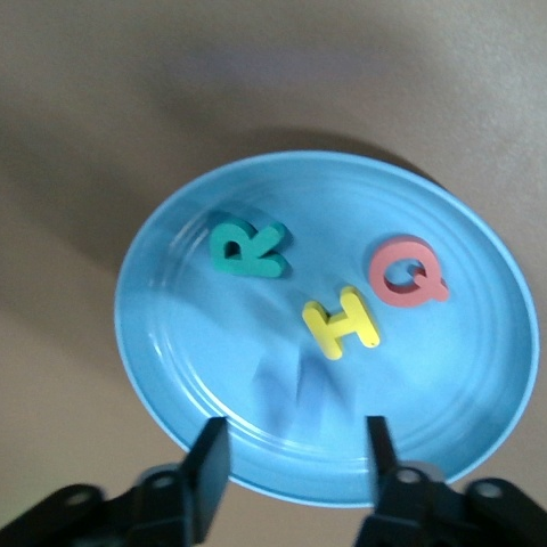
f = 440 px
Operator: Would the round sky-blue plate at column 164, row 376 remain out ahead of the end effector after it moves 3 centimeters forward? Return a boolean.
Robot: True
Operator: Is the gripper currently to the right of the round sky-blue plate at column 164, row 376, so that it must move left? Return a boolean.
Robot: True
